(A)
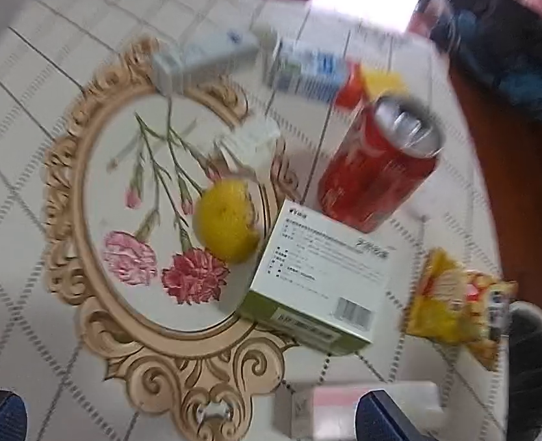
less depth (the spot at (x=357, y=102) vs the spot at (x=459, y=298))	spot at (x=459, y=298)
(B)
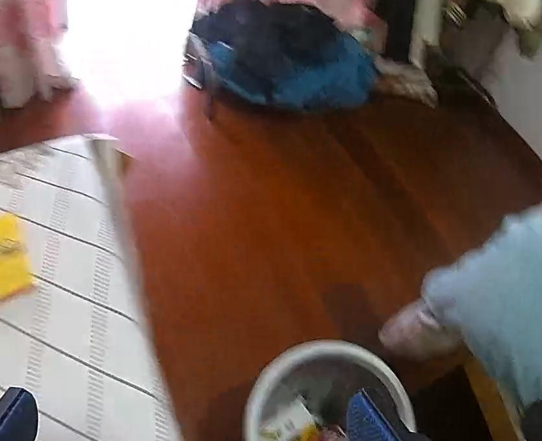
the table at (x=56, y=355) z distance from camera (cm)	29.7
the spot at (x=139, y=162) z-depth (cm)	108.5
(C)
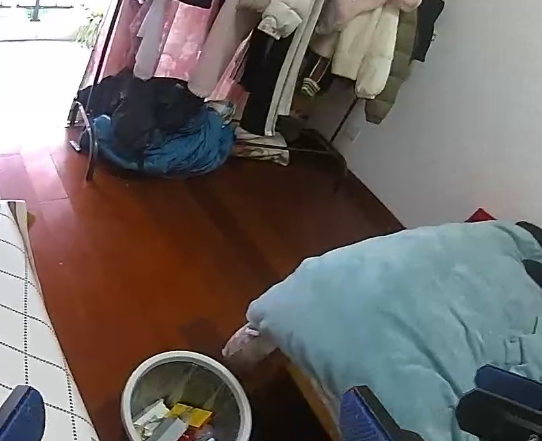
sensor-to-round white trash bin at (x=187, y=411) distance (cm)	78.1
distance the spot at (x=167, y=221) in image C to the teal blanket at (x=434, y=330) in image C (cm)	101.5
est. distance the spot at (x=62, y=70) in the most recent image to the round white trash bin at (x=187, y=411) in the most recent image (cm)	210.2
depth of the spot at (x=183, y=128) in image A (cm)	33.9
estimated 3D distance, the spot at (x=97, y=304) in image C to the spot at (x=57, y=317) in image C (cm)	12.4
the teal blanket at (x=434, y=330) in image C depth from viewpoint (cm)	68.6
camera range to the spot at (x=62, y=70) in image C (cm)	203.5
